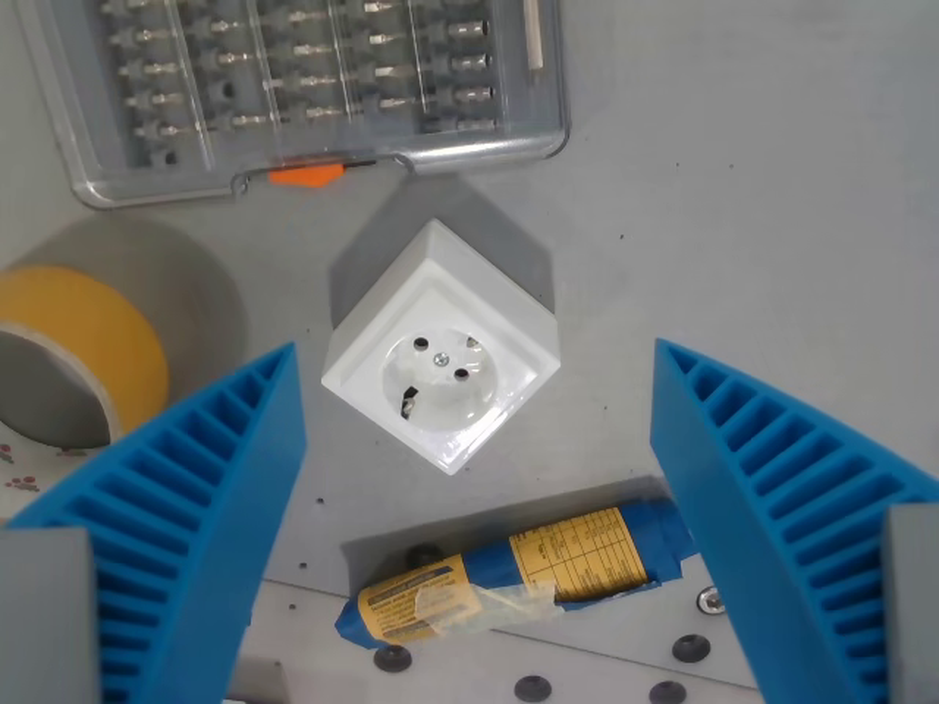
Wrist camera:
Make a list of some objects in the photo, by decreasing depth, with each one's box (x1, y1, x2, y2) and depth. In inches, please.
- blue tube: [336, 500, 697, 650]; 14.3 in
- white power socket: [323, 220, 560, 475]; 12.6 in
- yellow tape roll: [0, 267, 169, 441]; 12.5 in

